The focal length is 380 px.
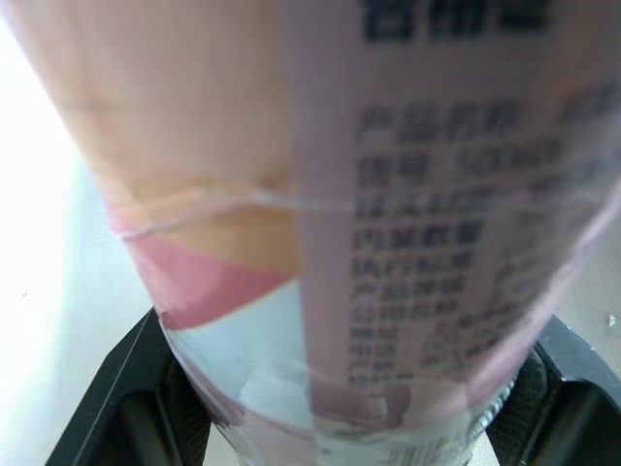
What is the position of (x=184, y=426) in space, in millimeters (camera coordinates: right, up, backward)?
(-22, -34, -67)

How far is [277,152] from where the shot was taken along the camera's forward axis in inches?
1.64

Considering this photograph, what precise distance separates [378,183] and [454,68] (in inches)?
0.54

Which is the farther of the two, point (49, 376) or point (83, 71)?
point (49, 376)

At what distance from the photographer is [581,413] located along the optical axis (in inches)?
2.32

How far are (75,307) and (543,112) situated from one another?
0.484ft

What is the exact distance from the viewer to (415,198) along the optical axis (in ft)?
0.142

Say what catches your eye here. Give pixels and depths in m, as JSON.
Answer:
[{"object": "printed tube wall", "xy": [388, 194], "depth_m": 0.043}]

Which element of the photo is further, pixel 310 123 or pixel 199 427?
pixel 199 427

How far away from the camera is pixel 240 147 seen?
1.67 inches

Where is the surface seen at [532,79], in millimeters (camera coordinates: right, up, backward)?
(23, 16, -39)

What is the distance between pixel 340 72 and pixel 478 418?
0.060 meters

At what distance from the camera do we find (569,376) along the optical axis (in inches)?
2.29

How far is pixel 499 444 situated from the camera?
0.238ft

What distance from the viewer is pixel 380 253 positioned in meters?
0.046

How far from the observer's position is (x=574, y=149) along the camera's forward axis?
0.148 feet

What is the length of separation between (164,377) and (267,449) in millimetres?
21

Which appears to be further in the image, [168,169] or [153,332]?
[153,332]
